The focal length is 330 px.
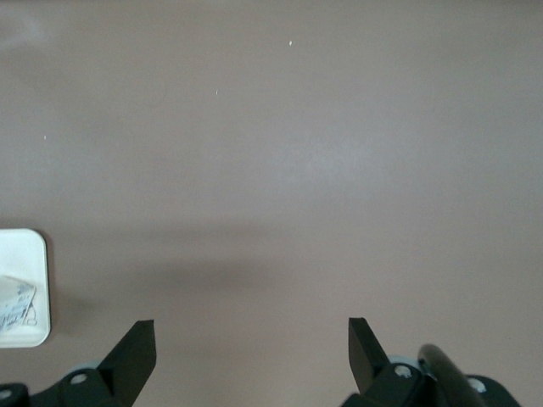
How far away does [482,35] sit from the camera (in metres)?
0.574

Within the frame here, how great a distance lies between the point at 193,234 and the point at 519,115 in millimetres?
626

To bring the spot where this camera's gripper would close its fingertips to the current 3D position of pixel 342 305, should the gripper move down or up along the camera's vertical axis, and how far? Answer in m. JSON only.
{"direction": "down", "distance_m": 0.127}

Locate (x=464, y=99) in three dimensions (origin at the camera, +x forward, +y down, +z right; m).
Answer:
(0.581, -0.188, 0.341)

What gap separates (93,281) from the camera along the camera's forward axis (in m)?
0.611

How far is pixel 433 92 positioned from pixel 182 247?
0.531 m

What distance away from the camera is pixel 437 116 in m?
0.584

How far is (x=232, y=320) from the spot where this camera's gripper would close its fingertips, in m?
0.478

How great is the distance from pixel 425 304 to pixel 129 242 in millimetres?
560

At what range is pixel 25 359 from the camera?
0.621 metres

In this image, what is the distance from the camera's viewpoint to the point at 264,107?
588 millimetres

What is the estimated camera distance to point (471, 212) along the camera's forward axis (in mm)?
593

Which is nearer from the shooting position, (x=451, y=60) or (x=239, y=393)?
(x=451, y=60)

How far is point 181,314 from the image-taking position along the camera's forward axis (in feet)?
2.007

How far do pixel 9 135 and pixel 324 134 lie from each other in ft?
1.891

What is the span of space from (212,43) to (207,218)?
1.029 feet

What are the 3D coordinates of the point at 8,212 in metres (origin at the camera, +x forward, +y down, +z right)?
(0.605, 0.014, -0.494)

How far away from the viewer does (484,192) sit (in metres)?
0.590

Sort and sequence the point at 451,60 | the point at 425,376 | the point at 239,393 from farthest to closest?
1. the point at 239,393
2. the point at 451,60
3. the point at 425,376

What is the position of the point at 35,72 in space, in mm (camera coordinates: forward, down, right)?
(591, -241, -433)

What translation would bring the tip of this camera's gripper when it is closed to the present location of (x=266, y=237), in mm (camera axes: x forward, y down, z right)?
(437, 0, -1)

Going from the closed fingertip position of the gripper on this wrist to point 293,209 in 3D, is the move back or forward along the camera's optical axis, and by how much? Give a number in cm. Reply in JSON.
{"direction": "forward", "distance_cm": 43.4}

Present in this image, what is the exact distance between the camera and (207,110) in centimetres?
59.0

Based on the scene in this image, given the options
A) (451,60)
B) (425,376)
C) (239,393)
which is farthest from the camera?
(239,393)

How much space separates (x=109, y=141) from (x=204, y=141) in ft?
0.574

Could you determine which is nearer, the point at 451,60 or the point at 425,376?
the point at 425,376
